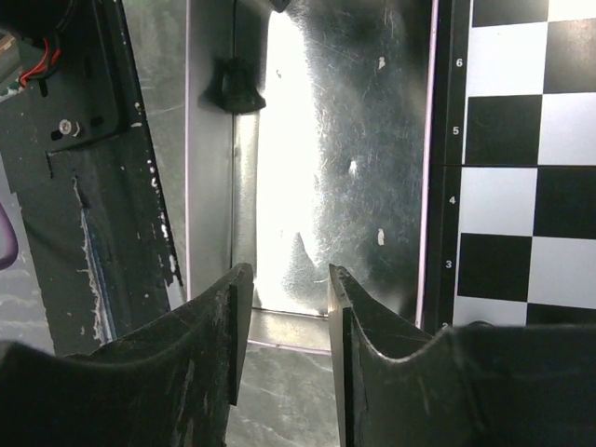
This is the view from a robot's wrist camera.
Operator: Please tell me the depth of point (x=103, y=45) as seen from the camera.
(A) 0.399 m
(B) 0.256 m
Robot: (B)
Operator: I'd like to know which is nearer the camera: point (x=186, y=297) or point (x=519, y=36).
(A) point (x=519, y=36)
(B) point (x=186, y=297)
Robot: (A)
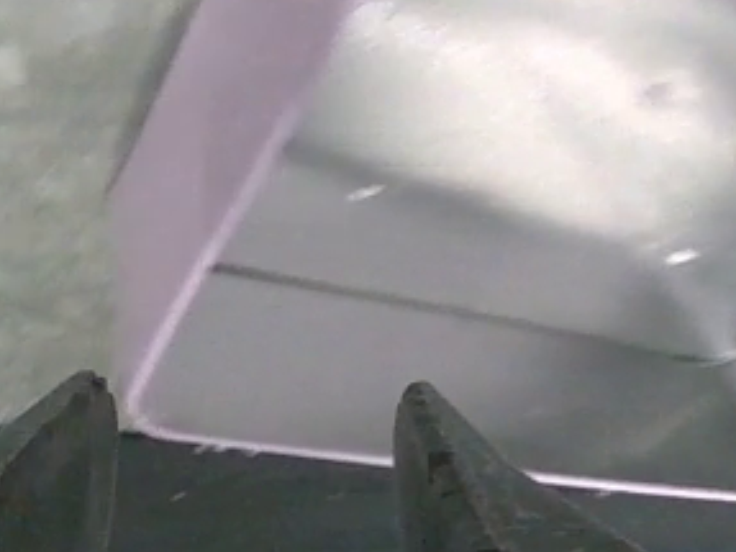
Operator: Please tell me the depth of point (x=573, y=286) as seen from the camera.
(A) 0.560 m
(B) 1.134 m
(C) 0.276 m
Robot: (C)
Operator: I'd like to know which is nearer the camera: point (x=14, y=121) or point (x=727, y=424).
(A) point (x=727, y=424)
(B) point (x=14, y=121)
Robot: (B)
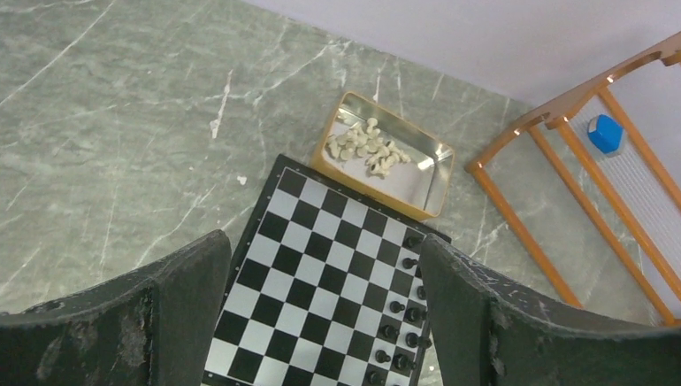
Operator: Please tell me the depth of point (x=540, y=62) as seen from the camera.
(A) 0.630 m
(B) 0.319 m
(C) 1.242 m
(D) 2.448 m
Robot: (A)
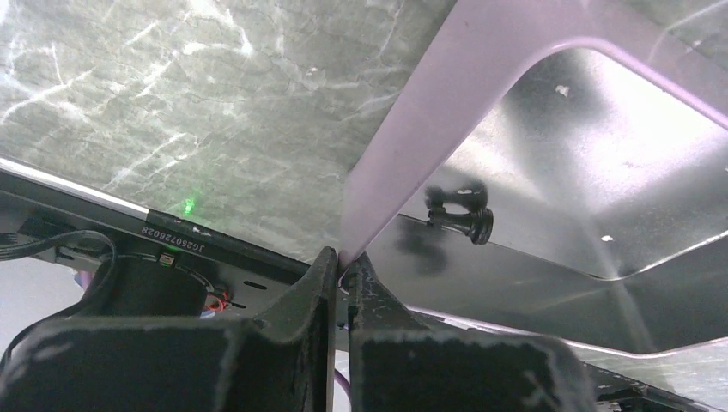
Operator: Please tell me the depth of point (x=311, y=113) as seen from the camera.
(A) 0.146 m
(B) 0.228 m
(C) 0.059 m
(D) 0.093 m
Robot: (A)
